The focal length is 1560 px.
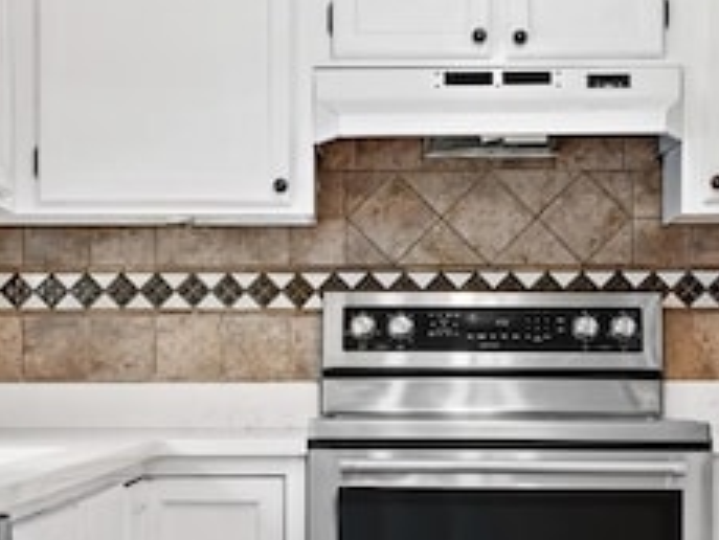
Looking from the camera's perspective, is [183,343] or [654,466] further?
[183,343]

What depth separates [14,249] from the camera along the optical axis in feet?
12.1

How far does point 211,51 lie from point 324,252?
56cm

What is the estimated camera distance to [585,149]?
3.66 meters

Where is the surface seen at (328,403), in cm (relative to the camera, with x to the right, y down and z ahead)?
(-7, 31, 359)

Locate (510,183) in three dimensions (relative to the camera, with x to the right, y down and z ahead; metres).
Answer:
(0.35, -0.20, 3.65)

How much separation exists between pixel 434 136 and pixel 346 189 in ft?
0.82

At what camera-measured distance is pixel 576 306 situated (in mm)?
3584

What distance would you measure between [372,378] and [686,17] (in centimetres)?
106

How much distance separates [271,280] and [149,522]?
0.81 metres

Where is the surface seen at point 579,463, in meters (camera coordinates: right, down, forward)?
(0.43, 0.38, 3.02)

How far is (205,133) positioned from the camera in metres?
3.37

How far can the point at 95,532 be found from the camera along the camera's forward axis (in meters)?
2.51

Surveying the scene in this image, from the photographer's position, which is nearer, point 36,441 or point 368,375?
point 36,441

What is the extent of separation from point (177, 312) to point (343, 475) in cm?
79

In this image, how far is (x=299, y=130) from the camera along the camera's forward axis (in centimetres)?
337

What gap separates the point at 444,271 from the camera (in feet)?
12.0

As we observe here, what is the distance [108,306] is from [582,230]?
3.70 ft

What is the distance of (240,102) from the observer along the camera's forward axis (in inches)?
133

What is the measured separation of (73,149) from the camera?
3363 millimetres
